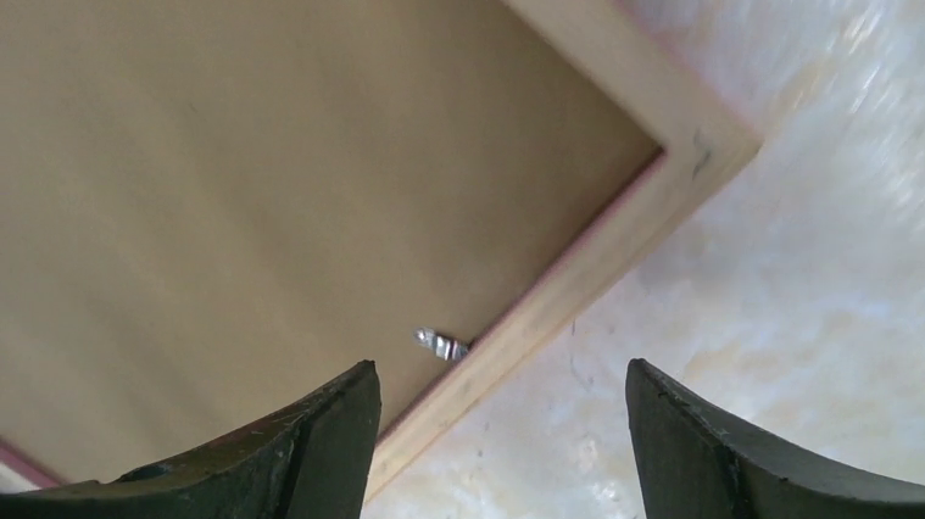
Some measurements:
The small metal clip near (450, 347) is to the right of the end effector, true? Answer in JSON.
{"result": false}

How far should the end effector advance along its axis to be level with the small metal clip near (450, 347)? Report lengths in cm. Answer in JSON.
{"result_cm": 3.6}

